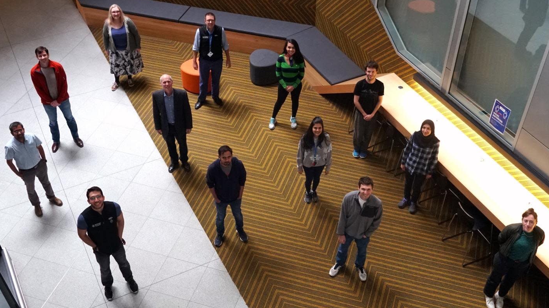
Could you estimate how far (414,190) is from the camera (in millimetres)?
6464

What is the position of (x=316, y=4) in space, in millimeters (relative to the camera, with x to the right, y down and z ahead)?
(742, -2638, 9154)

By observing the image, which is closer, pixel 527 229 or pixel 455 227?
pixel 527 229

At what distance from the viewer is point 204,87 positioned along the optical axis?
8.14 meters

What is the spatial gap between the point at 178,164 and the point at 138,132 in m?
1.03

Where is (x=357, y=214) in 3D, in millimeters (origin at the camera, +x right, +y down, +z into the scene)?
(822, 603, 5129)

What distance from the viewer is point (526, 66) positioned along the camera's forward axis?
5.53 m

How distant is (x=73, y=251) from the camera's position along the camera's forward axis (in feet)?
20.0

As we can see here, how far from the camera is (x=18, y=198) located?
6.74 meters

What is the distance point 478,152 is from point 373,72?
1.62 metres

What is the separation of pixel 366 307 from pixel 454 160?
2099 millimetres

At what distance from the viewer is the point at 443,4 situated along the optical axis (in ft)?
21.1

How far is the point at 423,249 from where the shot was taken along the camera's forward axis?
622cm

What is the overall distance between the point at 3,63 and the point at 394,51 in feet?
22.4

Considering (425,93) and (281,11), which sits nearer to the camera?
(425,93)

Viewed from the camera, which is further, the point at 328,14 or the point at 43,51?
the point at 328,14

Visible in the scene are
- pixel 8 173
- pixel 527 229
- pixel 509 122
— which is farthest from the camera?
pixel 8 173

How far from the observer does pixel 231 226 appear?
254 inches

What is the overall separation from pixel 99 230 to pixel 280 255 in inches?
86.6

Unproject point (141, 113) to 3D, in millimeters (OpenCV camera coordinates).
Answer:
(-2114, -647, 8180)

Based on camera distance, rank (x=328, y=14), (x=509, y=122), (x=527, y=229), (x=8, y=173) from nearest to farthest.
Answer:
(x=527, y=229) < (x=509, y=122) < (x=8, y=173) < (x=328, y=14)

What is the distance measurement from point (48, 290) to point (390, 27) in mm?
5711

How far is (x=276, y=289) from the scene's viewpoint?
5760 mm
